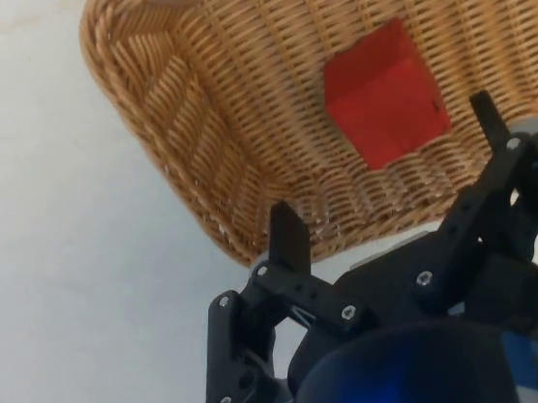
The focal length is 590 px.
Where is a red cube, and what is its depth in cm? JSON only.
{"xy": [385, 94], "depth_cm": 30.6}
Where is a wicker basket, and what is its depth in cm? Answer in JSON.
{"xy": [194, 145], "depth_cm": 34.8}
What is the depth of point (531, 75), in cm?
35.3
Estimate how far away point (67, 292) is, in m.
0.485
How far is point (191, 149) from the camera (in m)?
0.345
